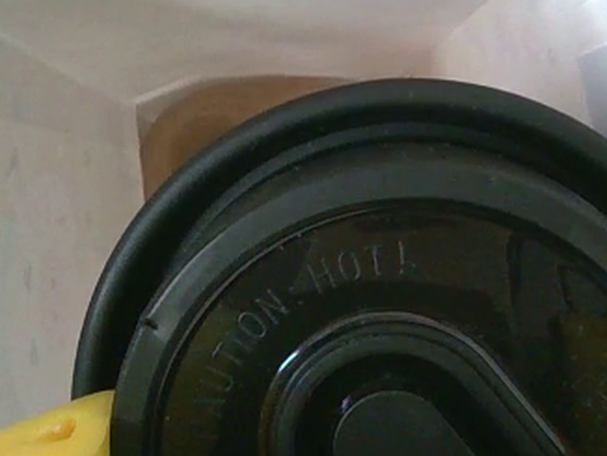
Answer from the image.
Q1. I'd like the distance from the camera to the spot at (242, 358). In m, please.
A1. 0.086 m.

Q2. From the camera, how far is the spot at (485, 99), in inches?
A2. 3.5 in.

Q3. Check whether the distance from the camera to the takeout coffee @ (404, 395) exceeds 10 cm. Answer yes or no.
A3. No.

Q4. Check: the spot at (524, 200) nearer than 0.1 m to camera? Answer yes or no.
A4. Yes.

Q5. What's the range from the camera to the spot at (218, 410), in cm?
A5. 8.7 cm.

